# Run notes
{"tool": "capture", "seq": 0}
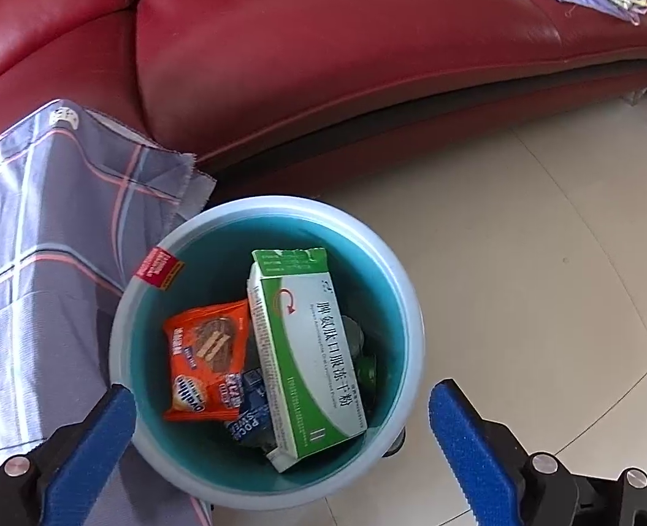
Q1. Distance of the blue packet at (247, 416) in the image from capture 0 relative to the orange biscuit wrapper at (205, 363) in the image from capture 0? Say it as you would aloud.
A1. Six centimetres

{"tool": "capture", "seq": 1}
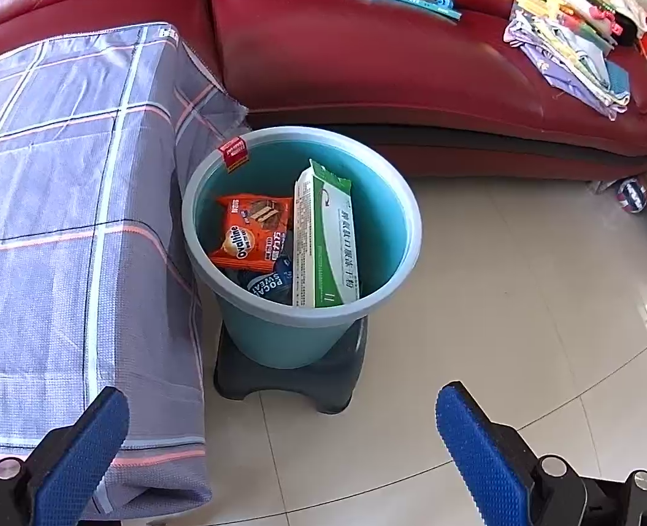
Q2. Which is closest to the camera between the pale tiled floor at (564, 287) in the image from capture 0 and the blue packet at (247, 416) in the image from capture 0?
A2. The blue packet

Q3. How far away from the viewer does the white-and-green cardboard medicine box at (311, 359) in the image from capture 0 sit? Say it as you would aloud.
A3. Twenty-eight centimetres

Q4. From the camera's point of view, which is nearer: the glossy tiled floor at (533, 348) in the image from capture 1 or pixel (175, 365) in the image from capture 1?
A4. Pixel (175, 365) in the image from capture 1

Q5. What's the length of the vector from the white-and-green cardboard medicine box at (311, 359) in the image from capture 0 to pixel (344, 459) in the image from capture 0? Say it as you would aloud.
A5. Eight centimetres

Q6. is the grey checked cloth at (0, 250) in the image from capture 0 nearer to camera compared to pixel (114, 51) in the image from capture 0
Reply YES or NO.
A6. YES

